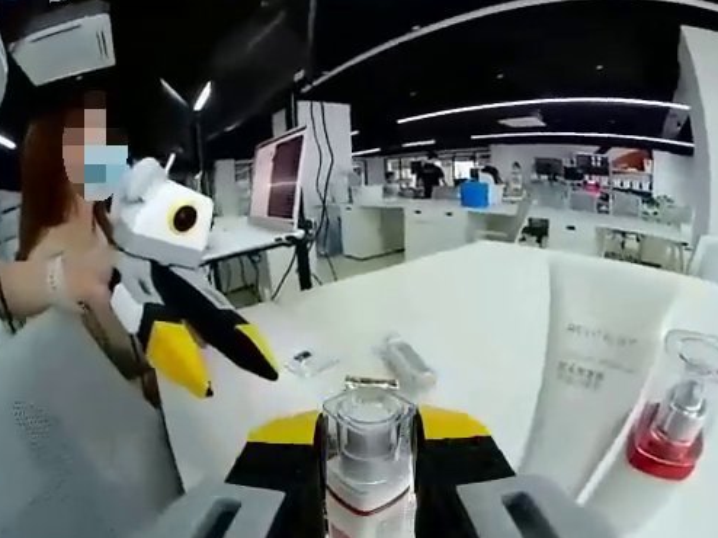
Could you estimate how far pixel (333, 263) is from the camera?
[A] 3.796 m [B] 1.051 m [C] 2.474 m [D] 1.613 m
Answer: [A] 3.796 m
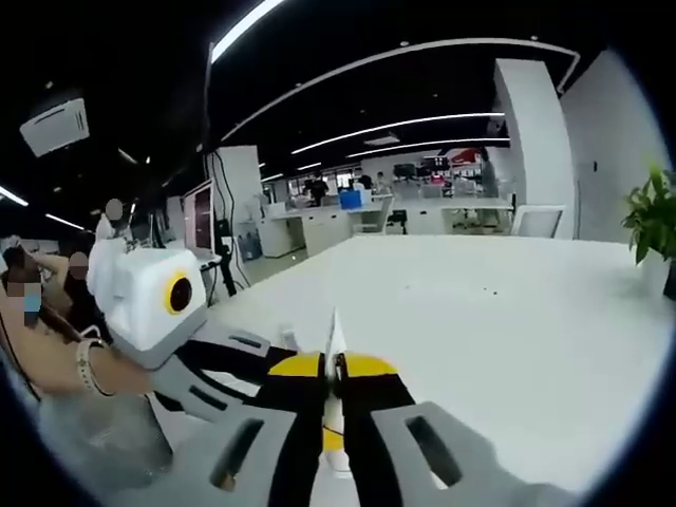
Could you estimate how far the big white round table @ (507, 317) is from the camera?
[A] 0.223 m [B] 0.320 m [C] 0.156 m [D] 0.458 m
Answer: [B] 0.320 m
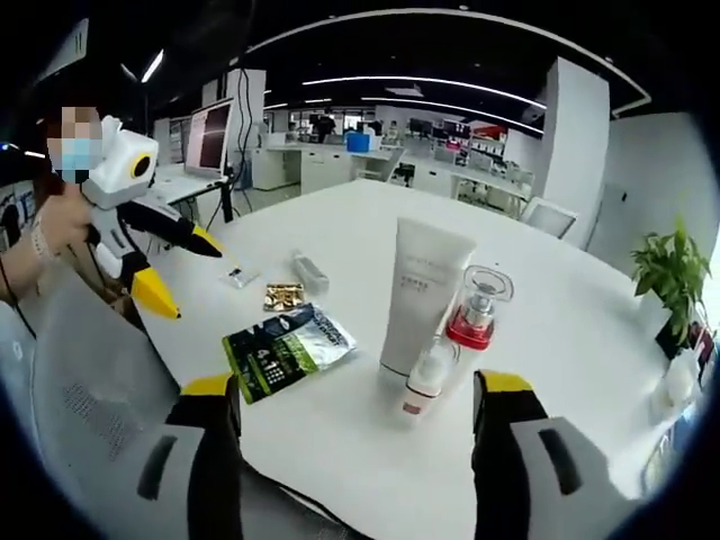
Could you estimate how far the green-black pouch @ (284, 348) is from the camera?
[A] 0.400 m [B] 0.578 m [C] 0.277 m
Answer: [C] 0.277 m
